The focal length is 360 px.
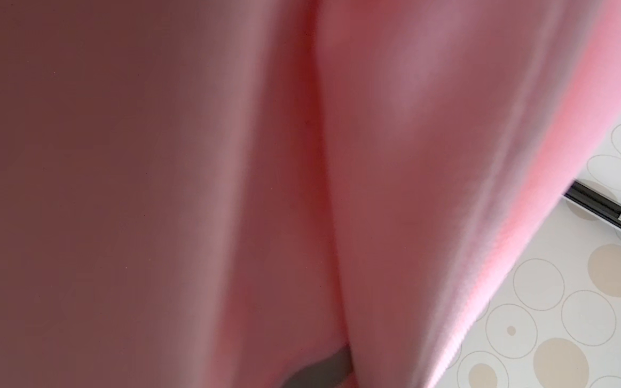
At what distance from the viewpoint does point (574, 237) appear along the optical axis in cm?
68.1

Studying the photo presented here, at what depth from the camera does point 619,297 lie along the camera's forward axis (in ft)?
2.027

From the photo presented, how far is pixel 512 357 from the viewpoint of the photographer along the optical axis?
0.659m

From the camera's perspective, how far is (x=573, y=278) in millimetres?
659

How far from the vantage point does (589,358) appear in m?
0.608

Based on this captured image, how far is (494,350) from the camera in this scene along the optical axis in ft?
2.216

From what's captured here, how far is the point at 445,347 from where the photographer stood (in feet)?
0.255

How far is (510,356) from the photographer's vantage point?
0.661 m

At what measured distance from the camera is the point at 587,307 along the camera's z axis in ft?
2.081
